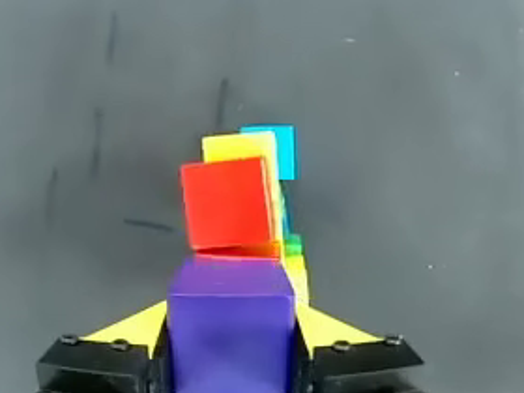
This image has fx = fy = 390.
The breadth of the red cube at (231,206) is about 3.0 centimeters.
The purple cube at (231,326) and the red cube at (231,206) sit about 4.9 centimeters from each other.
Measured from the camera, the farther of the purple cube at (231,326) and the red cube at (231,206) is the red cube.
